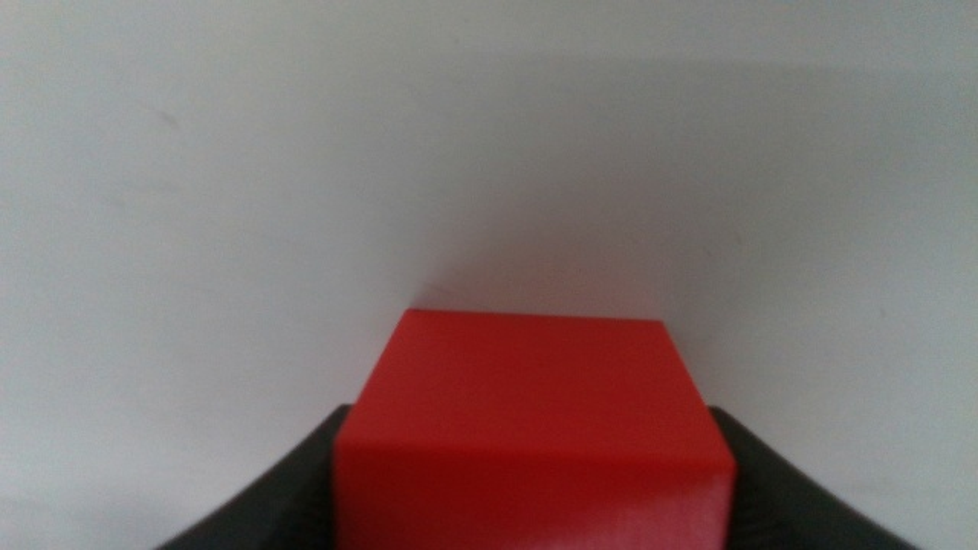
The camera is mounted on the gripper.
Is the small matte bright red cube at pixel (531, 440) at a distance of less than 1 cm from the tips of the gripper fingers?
no
